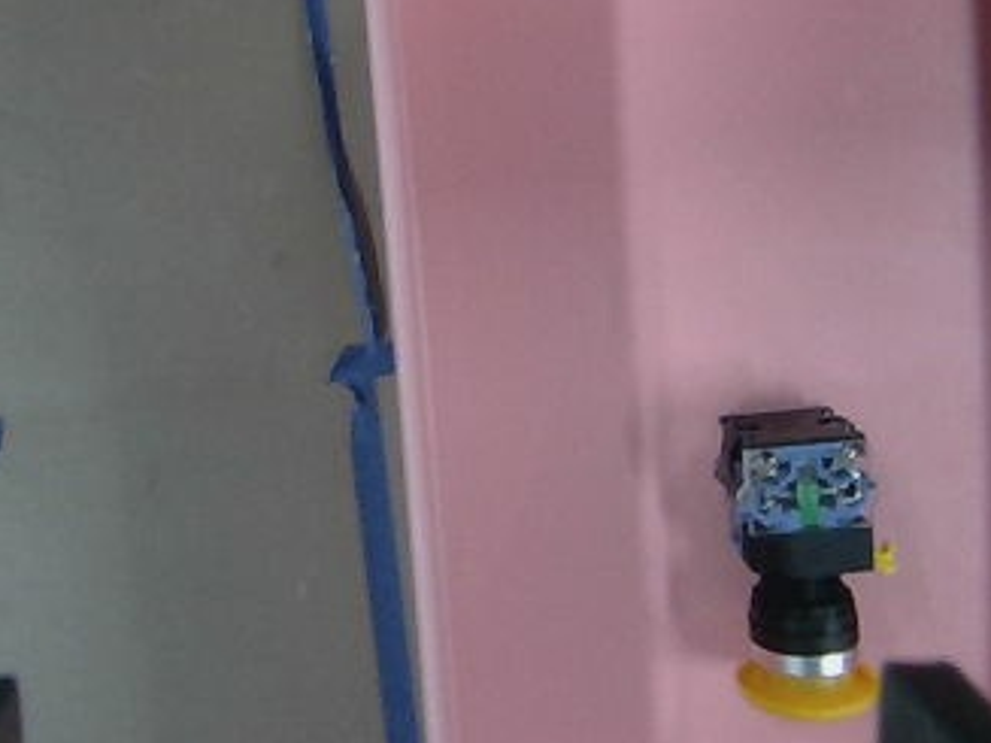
By how much should the gripper move forward to bring its tips level with the button at [801, 568]?
7.9 in
Am I to the right of the button at [801, 568], meaning I should slide left?
No
